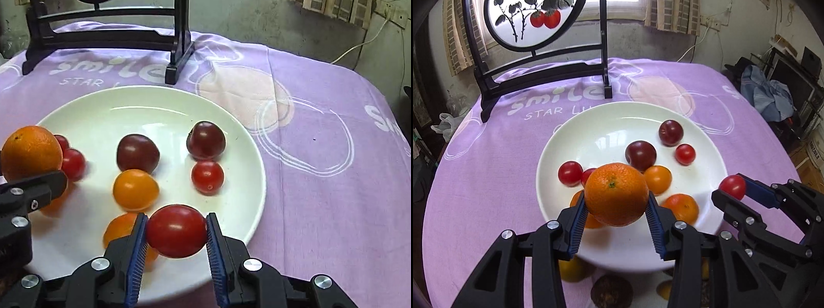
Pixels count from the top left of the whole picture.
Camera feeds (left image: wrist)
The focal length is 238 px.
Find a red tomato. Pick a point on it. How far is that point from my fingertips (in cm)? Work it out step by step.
Where the fingertips would meet: at (179, 225), depth ≈ 12.9 cm
Red tomato: at (176, 231), depth ≈ 10.5 cm
Forward = object depth − fingertip depth = 10.5 − 12.9 = -2.4 cm
Right of the fingertips ≈ -0.2 cm
Down from the fingertips ≈ -0.4 cm
Distance = √(forward² + right² + down²) = √((-2.4)² + (-0.2)² + (-0.4)²) = 2.4 cm
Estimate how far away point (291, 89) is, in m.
0.346
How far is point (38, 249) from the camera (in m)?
0.164
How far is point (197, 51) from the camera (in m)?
0.447
